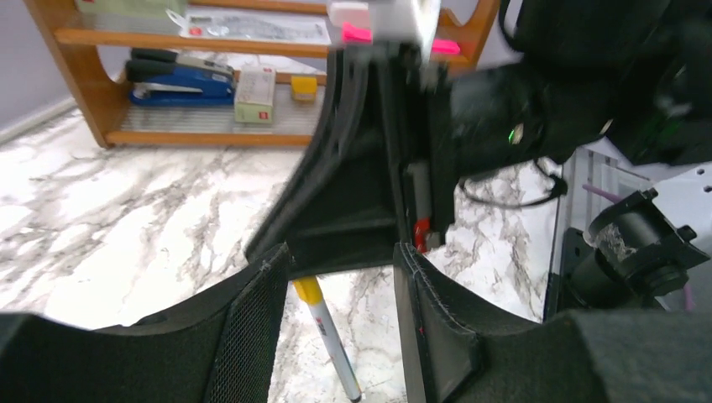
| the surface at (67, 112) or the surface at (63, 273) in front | surface at (63, 273) |
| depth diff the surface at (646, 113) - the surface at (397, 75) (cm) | 3.9 |
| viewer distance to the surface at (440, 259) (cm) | 45.2 |
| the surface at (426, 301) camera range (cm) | 8.6 |
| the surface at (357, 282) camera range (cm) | 41.5 |
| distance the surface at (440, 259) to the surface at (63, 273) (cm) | 41.4 |
